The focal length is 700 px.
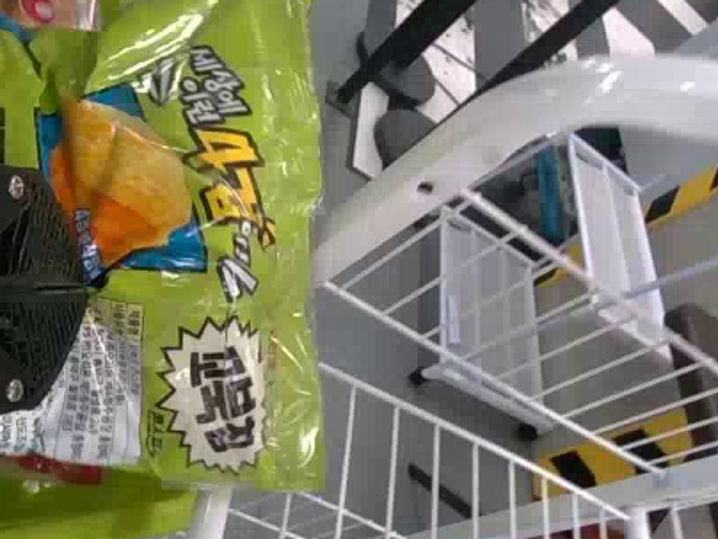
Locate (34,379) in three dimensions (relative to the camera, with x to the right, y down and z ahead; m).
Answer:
(-0.074, 0.025, 0.154)

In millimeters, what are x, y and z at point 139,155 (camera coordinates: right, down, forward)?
(-67, -35, 212)

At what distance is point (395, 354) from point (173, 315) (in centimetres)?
153.6

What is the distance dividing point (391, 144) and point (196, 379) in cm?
189.4

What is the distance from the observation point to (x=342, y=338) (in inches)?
64.62

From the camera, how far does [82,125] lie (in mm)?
208

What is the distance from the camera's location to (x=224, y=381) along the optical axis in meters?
0.22

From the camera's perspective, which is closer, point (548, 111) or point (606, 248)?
point (548, 111)

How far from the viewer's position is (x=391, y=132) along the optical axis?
6.863ft

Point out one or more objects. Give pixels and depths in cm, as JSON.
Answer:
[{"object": "green bag", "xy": [214, 217], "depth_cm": 21.7}]

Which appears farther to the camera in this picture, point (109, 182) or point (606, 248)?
point (606, 248)

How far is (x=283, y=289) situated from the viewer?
0.763 feet

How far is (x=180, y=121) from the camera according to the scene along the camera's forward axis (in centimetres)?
21.8

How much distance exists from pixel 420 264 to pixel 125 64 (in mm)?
1764

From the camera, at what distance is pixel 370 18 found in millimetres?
2381

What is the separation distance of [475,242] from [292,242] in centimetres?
181.7

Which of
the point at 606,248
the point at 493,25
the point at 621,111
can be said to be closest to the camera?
the point at 621,111

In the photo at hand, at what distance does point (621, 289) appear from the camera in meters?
1.54
